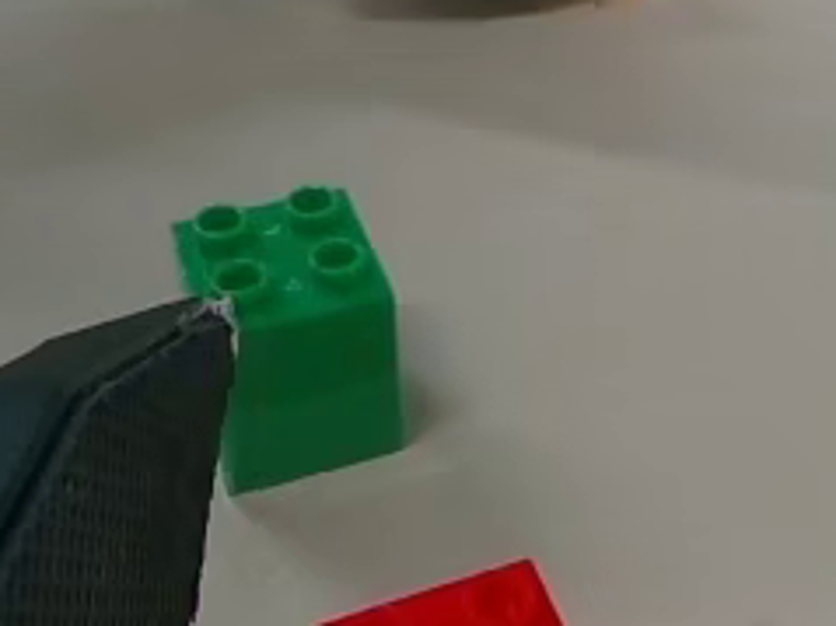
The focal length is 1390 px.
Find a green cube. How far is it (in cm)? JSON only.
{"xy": [295, 264], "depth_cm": 22.6}
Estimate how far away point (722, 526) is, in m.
0.22
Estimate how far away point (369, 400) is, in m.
0.23
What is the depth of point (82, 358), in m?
0.08
